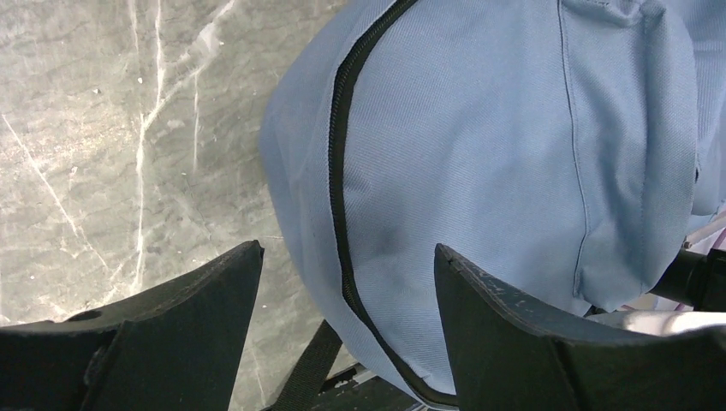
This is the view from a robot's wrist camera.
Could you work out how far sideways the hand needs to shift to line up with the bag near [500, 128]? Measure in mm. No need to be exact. About 85 millimeters right.
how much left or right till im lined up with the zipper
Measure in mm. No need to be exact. 5 millimeters left, roughly.
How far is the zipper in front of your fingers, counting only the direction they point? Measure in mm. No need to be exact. Estimated 38 millimeters.
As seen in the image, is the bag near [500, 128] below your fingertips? No.
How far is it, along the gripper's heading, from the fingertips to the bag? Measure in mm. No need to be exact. 91 millimeters along the approach axis.
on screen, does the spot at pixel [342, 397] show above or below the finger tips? In the camera image, the spot at pixel [342, 397] is below the finger tips.
